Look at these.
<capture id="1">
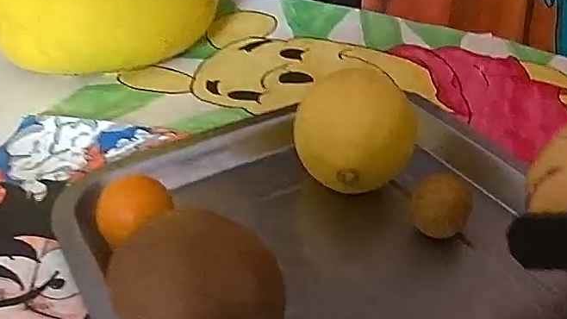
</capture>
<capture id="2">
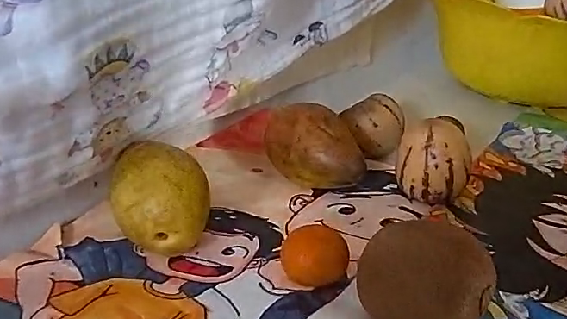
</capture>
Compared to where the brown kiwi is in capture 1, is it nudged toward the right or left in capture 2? Right
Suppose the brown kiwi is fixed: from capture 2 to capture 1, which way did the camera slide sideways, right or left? Right
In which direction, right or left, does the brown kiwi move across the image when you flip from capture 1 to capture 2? Right
